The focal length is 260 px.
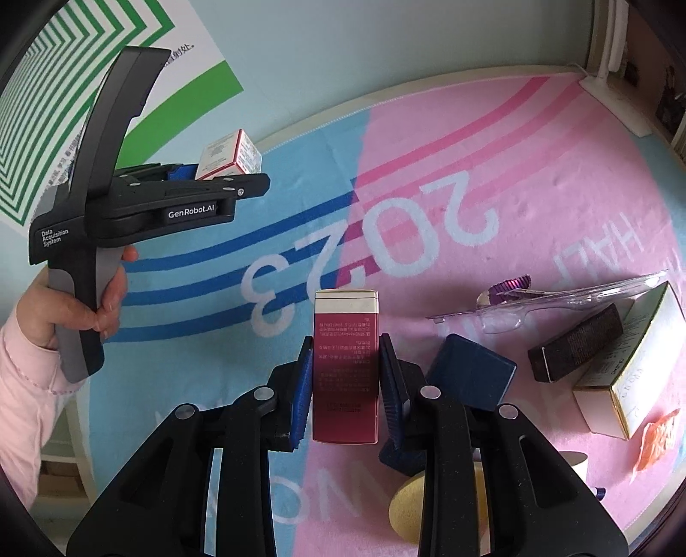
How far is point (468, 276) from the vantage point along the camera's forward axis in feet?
0.568

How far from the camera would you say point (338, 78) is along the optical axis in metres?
0.262

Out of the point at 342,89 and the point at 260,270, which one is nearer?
the point at 260,270

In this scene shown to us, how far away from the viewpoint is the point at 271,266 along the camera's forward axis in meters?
0.221

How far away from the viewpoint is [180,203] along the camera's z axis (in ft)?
0.359

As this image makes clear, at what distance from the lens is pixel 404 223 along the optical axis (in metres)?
0.201

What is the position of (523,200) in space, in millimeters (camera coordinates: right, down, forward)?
(154, -67, 178)

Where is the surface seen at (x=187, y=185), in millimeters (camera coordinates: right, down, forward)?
(-84, -50, 116)

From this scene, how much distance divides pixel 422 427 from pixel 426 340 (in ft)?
0.349

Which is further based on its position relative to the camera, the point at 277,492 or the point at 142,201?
the point at 277,492

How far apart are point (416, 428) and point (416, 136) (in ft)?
0.837

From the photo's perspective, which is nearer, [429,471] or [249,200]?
[429,471]

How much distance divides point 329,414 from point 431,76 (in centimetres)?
40.9

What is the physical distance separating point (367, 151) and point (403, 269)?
132mm

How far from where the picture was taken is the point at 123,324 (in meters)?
0.264

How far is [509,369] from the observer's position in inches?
5.02

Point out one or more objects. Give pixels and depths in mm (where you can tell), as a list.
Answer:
- orange wrapper [658, 437]
- dark blue box [472, 377]: 132 mm
- white carton [227, 157]: 156 mm
- yellow sponge [412, 510]
- dark brown box [575, 347]
- clear blister pack [558, 296]

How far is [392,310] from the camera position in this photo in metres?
0.181
